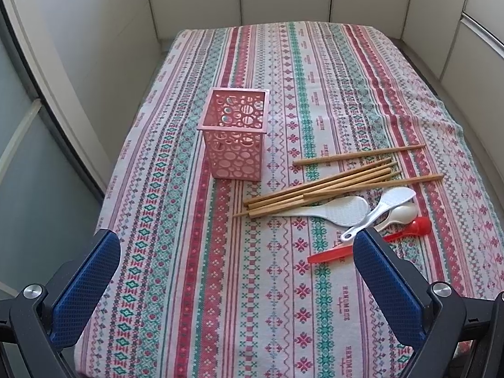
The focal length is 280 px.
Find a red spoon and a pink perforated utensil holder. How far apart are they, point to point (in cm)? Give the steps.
Red spoon: pixel (419, 225), depth ~ 30.6 cm
Pink perforated utensil holder: pixel (229, 149), depth ~ 33.8 cm
Offset across the image ~ 26.9 cm
Depth offset = 33.8 - 30.6 = 3.2 cm
Total distance = sqrt(offset across the image**2 + depth offset**2) = sqrt(26.9**2 + 3.2**2) = 27.1 cm
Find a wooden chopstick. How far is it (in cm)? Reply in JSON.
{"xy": [412, 147], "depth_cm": 40.4}
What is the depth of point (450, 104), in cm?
87.9
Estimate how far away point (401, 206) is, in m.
0.324
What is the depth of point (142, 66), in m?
1.069
